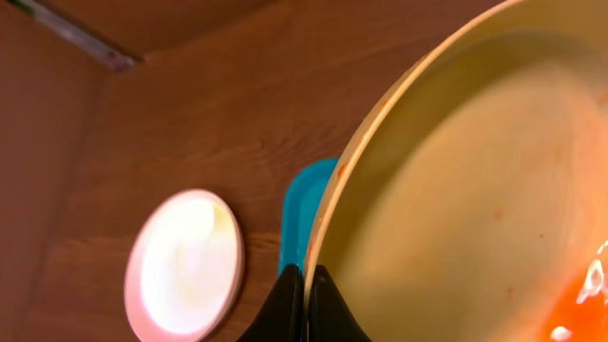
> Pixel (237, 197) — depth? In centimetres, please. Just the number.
39.8
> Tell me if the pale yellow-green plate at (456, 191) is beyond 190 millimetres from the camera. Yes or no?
no
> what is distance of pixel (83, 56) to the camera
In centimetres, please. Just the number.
67.6
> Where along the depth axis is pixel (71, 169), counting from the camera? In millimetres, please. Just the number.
631
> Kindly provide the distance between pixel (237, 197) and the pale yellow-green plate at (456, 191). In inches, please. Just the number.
12.5
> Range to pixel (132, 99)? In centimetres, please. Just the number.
62.3
